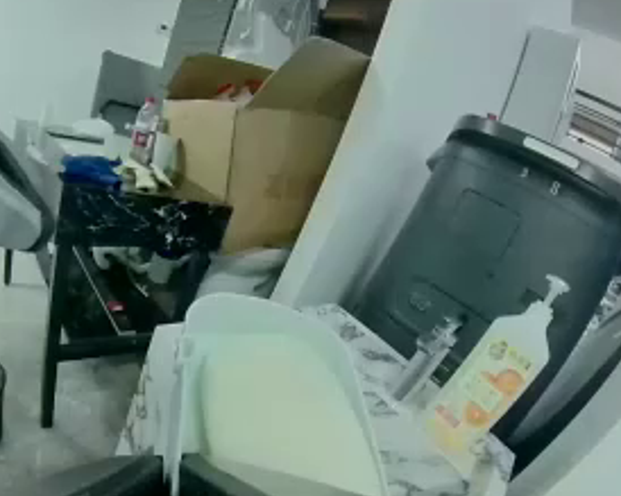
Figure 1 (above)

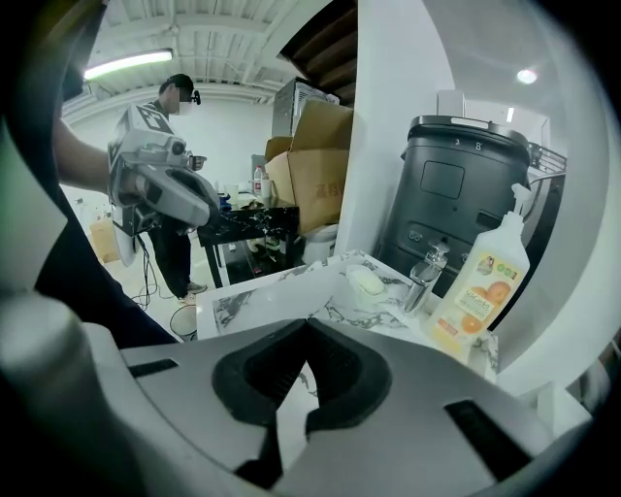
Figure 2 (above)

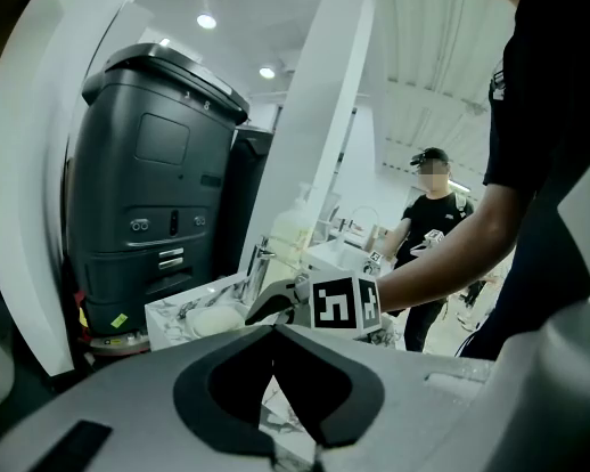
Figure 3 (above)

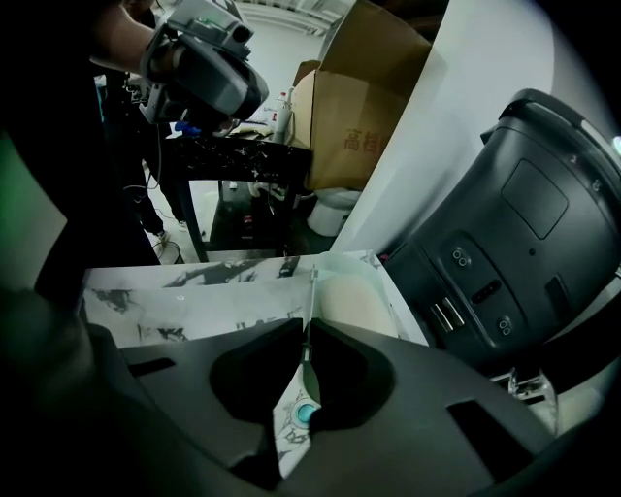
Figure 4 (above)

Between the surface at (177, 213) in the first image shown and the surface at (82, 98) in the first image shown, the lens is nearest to the surface at (177, 213) in the first image shown.
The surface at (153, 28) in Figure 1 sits two hundred sixty-nine centimetres from the camera.
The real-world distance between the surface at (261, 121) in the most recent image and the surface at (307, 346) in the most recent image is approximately one hundred twenty-four centimetres.
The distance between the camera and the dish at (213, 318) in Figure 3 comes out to twenty-nine centimetres.
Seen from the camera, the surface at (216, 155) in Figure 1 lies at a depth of one hundred one centimetres.
